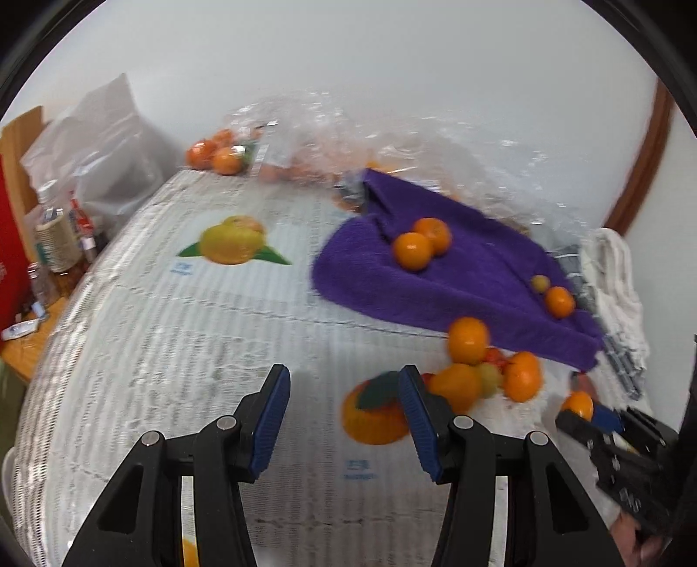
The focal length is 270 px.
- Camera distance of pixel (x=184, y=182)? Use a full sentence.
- Pixel (x=184, y=182) has a depth from the camera of 24.3 cm.
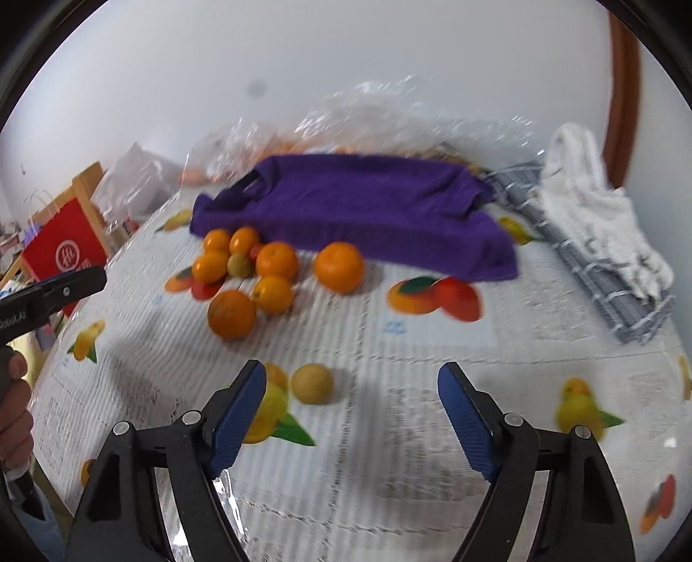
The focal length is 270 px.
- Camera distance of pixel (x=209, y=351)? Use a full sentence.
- Pixel (x=209, y=351) has a depth from the camera of 19.2 cm.
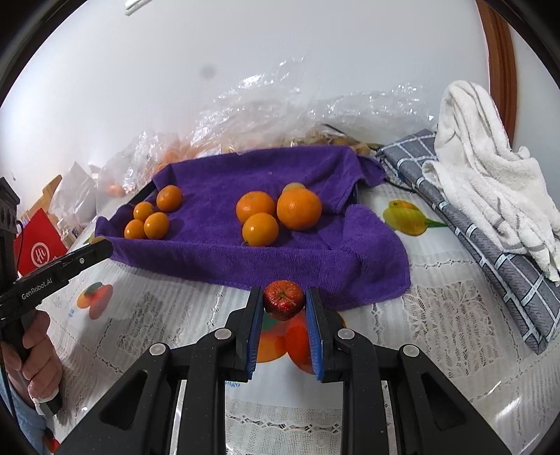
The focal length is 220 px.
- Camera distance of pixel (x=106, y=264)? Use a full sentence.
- Pixel (x=106, y=264) has a depth from the camera of 22.8 cm.
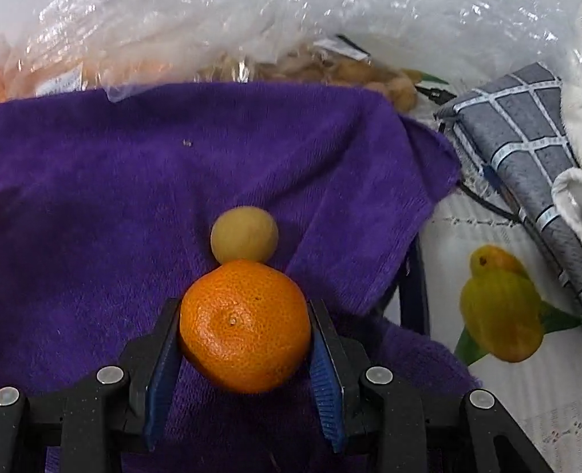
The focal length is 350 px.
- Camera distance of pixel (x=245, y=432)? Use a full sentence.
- Pixel (x=245, y=432) has a depth from the camera of 10.5 cm.
